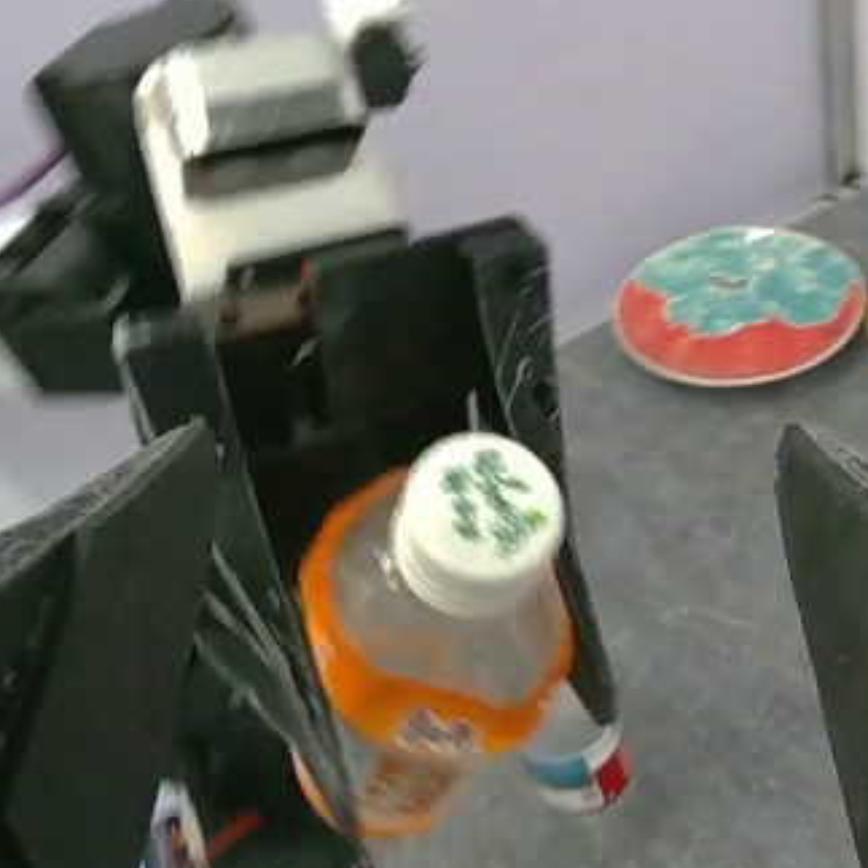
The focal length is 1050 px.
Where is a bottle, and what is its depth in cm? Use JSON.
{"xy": [442, 635], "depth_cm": 21.1}
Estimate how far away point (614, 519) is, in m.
0.80
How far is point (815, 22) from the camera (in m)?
1.02
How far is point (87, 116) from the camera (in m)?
0.30
